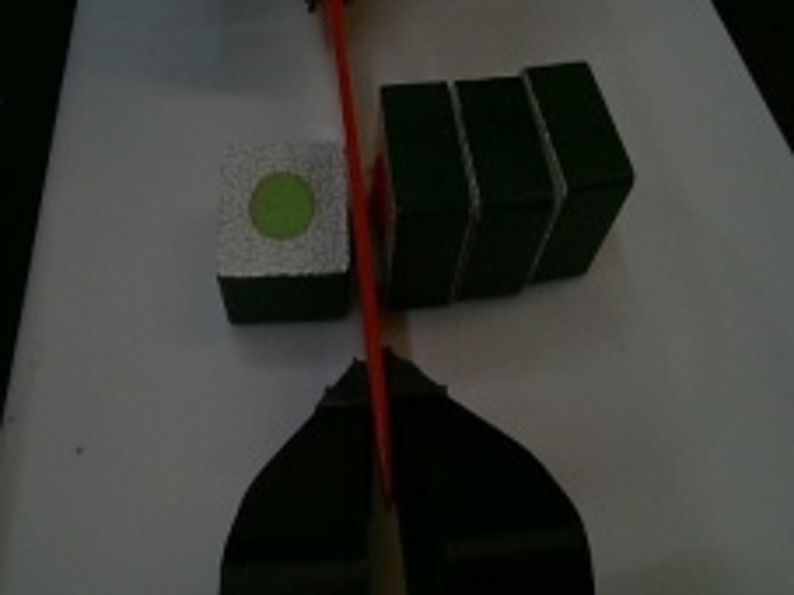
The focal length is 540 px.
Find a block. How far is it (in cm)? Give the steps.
Position in the image: (285, 246)
Edges: (222, 232), (348, 232)
Span in pixels = 348 - 222 = 126 px
True span ≈ 3.4 cm
Distance from the camera = focal length × true span / span in pixels = 540 × 3.4 / 126 = 14.6 cm
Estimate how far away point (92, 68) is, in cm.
19.7
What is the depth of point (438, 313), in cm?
16.2
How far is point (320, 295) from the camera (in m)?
0.15
